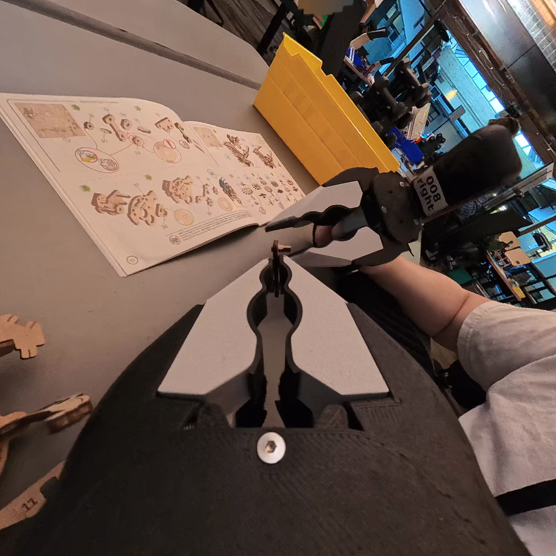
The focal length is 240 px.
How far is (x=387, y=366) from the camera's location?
0.071 meters

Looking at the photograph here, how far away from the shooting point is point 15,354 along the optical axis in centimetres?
10.6

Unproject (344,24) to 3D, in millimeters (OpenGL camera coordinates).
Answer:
(269, 1020, -978)

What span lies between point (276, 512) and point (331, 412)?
23 millimetres

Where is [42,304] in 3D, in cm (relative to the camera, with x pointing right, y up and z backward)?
(-11.7, -1.3, -12.0)

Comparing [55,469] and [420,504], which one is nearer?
[420,504]

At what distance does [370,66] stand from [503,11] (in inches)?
87.48

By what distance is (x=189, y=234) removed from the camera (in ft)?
0.622

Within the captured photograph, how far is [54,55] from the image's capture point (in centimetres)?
19.8

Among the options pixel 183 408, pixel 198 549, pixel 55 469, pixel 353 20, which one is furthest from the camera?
pixel 353 20

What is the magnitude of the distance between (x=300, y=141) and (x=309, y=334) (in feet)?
1.409

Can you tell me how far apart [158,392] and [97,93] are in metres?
0.268

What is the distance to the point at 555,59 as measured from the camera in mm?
3650

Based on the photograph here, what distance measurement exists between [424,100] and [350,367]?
122.1 centimetres

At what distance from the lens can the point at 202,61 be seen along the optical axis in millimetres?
378

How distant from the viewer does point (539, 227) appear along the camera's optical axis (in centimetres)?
456.4

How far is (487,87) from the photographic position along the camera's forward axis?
467.3 cm

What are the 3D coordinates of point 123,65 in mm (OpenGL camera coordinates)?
(-159, 218, -250)

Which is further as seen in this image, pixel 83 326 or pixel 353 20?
pixel 353 20

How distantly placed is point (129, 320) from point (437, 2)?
741.2cm

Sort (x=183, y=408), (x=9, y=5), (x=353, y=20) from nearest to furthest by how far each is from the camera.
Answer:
(x=183, y=408) < (x=9, y=5) < (x=353, y=20)

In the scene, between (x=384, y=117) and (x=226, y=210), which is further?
(x=384, y=117)

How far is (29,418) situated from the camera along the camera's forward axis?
8.5 cm
